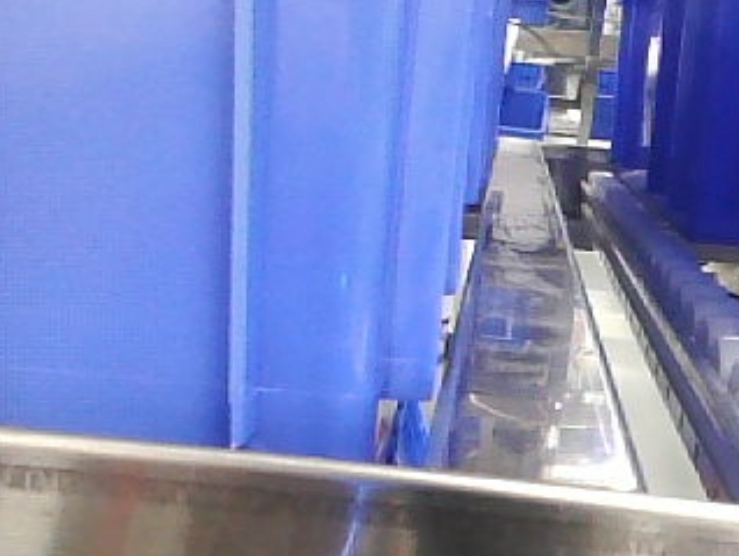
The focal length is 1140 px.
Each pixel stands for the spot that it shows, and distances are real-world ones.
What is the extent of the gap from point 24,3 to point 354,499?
0.108 meters

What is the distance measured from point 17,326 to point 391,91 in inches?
3.31

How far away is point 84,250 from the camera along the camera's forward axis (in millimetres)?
215

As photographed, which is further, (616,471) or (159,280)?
(616,471)

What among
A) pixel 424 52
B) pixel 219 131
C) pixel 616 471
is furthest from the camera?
pixel 616 471

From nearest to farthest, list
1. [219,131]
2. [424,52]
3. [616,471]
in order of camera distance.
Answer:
[219,131]
[424,52]
[616,471]

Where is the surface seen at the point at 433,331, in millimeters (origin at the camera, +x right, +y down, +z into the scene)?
(15, 12, 262)

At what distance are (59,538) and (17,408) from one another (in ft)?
0.096

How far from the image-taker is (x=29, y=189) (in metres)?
0.214

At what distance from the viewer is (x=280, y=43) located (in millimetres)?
206

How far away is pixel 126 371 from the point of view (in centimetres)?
22.0

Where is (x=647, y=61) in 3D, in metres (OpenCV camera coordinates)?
(0.197, -0.154, 0.812)

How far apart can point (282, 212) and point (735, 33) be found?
48.2 centimetres

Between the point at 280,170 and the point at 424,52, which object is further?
the point at 424,52

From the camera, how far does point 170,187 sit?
21.2cm

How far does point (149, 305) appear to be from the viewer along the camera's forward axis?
217mm

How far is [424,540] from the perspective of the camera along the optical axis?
0.720 feet

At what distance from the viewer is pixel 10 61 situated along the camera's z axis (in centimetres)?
20.8

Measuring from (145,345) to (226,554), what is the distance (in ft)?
0.154

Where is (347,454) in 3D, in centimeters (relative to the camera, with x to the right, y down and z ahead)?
(-0.4, 3.4, 22.2)

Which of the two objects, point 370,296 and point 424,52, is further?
point 424,52

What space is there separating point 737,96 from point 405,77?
0.441 m

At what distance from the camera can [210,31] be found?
0.204 m
